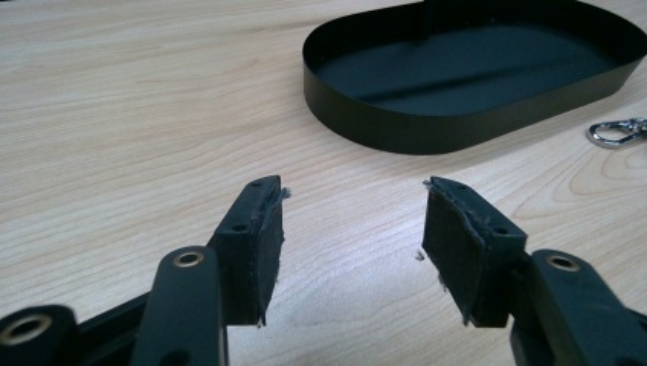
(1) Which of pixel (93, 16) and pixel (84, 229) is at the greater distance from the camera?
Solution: pixel (93, 16)
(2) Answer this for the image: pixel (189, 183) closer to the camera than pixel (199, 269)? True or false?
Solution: False
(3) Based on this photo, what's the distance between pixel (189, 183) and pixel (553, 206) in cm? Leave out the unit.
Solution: 20.3
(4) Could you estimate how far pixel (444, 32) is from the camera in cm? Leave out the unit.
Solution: 32.9
